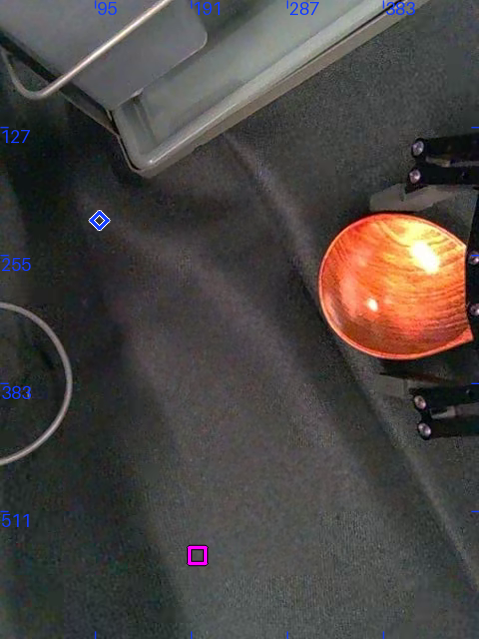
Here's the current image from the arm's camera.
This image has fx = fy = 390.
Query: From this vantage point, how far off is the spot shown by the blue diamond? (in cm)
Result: 24.3
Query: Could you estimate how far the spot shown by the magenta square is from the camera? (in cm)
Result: 22.0
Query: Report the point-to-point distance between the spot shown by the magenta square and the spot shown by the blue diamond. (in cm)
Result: 20.6
